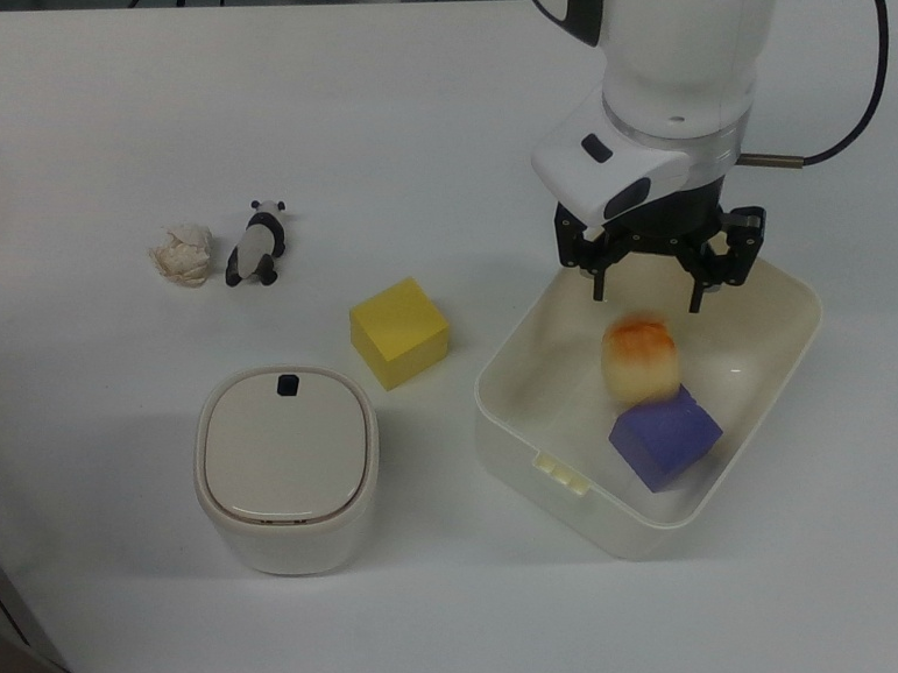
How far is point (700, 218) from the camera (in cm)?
67.4
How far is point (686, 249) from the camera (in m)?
0.717
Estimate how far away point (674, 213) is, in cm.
66.1
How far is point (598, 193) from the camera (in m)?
0.607
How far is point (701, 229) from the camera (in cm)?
70.8
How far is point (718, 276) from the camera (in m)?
0.755
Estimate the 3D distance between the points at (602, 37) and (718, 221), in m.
0.173
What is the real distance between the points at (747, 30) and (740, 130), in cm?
8.5
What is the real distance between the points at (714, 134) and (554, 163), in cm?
9.3
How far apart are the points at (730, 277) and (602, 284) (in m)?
0.095
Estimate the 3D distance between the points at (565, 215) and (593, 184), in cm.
11.7
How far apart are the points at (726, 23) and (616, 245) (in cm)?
22.8
